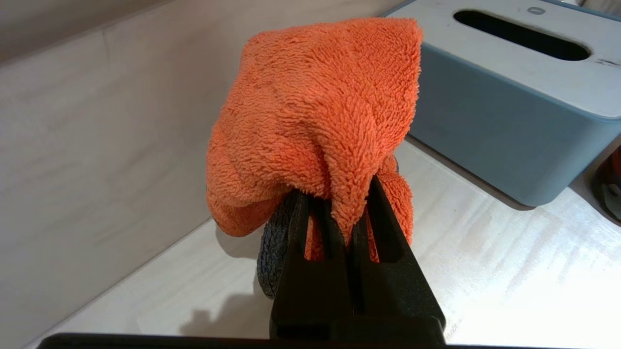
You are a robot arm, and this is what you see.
viewer distance to the grey-blue tissue box @ (509, 101) ... 18.4 centimeters
farther from viewpoint the surface at (347, 206) vs the pale wood tabletop @ (509, 252) ... the pale wood tabletop @ (509, 252)
camera-to-fluffy orange cloth @ (320, 111) distance ... 9.5 centimeters
closest between the surface at (199, 94) and the surface at (568, 229) ... the surface at (199, 94)
farthest of the surface at (75, 136) and the surface at (138, 284) ... the surface at (138, 284)
the surface at (16, 226) depth (from camera) ... 15.1 centimeters
measured distance the grey-blue tissue box @ (509, 101) to the pale wood tabletop @ (509, 252) ... 9.8 centimeters
true distance the fluffy orange cloth @ (320, 111) to the surface at (16, 226) ... 16.2 centimeters
